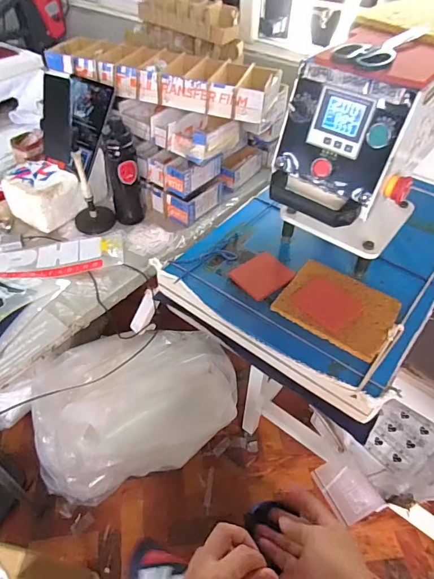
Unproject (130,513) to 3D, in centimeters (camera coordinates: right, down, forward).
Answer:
(-29.4, 75.6, 133.6)

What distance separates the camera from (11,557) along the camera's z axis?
2.789 ft

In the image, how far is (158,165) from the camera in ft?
3.480

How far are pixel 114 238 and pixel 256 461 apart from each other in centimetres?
95.8

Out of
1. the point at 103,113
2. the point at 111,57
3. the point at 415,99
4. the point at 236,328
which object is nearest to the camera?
the point at 415,99

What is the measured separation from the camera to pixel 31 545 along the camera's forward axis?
1.241m

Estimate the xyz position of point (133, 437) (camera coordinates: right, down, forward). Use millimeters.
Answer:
(-243, 428, 1144)

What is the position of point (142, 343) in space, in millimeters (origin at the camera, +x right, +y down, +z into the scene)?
(-245, 177, 1293)

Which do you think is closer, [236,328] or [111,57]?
[236,328]

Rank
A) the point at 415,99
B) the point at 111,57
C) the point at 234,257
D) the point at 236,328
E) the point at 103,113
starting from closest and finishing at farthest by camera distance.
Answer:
the point at 415,99
the point at 236,328
the point at 234,257
the point at 103,113
the point at 111,57

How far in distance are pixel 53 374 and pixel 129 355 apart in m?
0.242

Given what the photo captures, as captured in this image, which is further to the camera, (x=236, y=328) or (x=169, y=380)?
(x=169, y=380)

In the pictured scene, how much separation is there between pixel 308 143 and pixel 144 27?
1052 millimetres

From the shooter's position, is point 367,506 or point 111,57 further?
point 111,57

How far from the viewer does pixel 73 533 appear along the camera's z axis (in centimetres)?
128.7

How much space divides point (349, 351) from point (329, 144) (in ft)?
0.991

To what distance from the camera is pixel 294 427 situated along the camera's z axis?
1.340m

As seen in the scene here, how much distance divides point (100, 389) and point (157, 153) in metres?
0.729

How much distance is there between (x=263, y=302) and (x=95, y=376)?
0.741 meters

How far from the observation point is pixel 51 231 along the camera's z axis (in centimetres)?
108.5

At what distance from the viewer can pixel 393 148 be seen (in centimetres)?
49.1

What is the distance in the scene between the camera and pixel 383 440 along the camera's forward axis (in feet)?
3.829

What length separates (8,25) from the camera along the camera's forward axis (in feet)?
6.139
